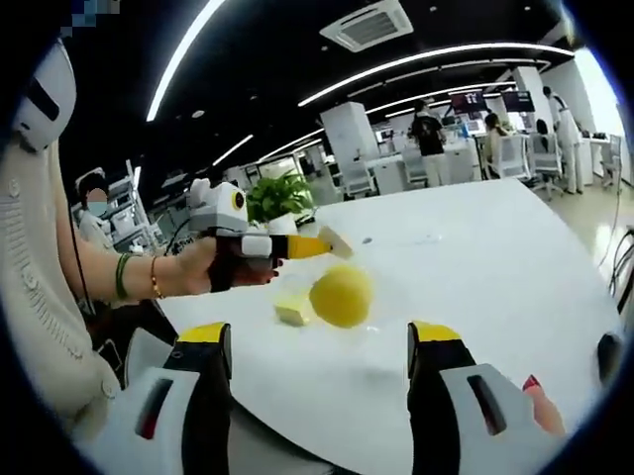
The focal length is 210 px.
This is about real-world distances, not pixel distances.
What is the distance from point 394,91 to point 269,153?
169.78 inches

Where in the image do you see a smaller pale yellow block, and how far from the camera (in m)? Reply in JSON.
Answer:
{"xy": [292, 312], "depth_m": 0.420}

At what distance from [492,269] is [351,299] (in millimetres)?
356

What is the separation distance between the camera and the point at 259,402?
252mm

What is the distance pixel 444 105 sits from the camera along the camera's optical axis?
15.444ft

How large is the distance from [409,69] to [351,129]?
2.424 meters

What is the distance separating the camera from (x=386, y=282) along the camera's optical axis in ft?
1.493

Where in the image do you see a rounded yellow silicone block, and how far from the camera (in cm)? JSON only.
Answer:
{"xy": [341, 295], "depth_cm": 21.6}

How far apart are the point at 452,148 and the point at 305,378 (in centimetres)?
323.8

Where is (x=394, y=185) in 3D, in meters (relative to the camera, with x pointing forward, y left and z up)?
(3.081, -1.199, 0.767)

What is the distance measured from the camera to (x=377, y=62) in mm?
2884

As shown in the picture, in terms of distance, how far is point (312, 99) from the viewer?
382.1cm

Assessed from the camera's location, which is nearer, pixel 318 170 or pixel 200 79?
pixel 200 79

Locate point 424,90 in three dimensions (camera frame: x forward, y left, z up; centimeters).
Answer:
(465.6, -323.2, 439.1)

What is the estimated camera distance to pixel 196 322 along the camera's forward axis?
1.811ft

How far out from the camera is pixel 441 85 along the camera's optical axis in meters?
4.304

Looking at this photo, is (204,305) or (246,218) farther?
(204,305)

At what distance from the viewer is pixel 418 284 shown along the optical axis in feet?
1.327

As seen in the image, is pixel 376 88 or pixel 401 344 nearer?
pixel 401 344

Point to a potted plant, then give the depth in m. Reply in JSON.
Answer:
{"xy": [277, 196], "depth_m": 0.912}
